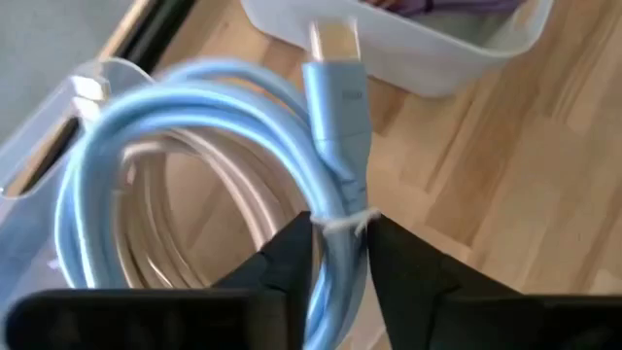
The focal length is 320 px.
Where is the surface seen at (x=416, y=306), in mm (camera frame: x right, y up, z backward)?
(22, -28, -68)

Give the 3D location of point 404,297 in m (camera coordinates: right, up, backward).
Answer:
(0.021, -0.028, -0.073)

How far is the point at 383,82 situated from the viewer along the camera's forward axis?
0.240m

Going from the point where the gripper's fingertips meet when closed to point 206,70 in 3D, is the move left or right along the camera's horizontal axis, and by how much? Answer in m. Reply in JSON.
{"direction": "left", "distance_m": 0.051}

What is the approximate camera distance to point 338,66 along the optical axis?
0.339 feet

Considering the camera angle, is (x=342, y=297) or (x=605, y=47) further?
(x=605, y=47)

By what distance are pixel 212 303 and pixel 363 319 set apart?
0.676ft

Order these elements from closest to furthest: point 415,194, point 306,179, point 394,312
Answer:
point 394,312 < point 306,179 < point 415,194

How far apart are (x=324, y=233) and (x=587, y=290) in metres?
0.232

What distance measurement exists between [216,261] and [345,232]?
0.147 metres

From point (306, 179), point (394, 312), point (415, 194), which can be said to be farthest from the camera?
point (415, 194)

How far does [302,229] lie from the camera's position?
0.089 m

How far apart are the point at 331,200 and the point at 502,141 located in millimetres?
192

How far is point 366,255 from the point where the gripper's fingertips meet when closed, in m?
0.012

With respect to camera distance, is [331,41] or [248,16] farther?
[248,16]

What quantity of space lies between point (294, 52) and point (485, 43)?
0.474ft

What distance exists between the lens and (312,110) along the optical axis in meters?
0.104

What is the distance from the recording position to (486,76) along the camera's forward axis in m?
0.241

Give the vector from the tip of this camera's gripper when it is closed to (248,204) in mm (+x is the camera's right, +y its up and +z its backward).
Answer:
(-37, 8, -19)

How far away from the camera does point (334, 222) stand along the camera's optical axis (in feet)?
0.334

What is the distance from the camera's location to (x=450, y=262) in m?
0.070

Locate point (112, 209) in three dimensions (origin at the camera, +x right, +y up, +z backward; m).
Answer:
(-0.087, -0.014, -0.135)

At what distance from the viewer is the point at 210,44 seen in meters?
0.242

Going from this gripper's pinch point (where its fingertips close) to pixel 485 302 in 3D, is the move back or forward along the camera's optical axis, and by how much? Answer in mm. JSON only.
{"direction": "back", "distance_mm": 64}

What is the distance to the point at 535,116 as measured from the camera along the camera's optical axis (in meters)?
0.237

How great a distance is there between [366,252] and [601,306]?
7.6cm

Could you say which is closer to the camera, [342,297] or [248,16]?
[342,297]
